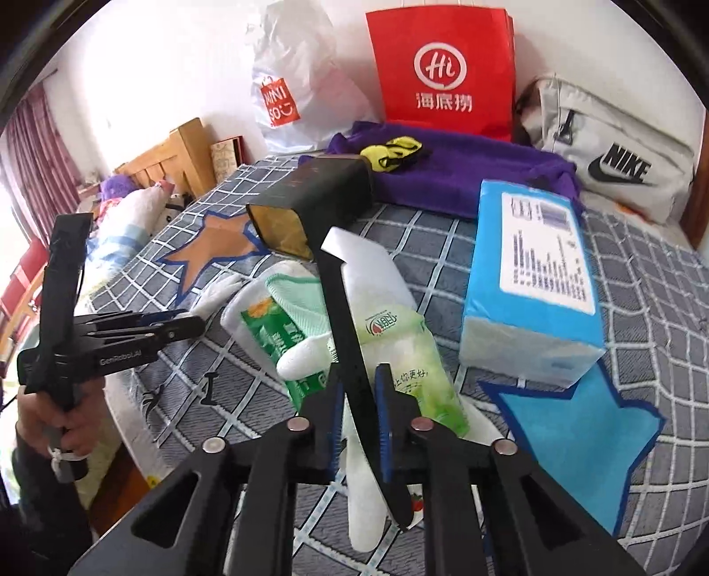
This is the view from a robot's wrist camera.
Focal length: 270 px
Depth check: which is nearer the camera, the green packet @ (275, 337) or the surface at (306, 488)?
surface at (306, 488)
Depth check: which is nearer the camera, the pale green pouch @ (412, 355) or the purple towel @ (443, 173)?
pale green pouch
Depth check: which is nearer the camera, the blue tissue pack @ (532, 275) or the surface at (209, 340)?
blue tissue pack @ (532, 275)
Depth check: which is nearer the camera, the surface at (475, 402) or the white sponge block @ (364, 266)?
surface at (475, 402)
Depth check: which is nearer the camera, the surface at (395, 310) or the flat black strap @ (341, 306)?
flat black strap @ (341, 306)
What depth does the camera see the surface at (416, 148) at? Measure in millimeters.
359
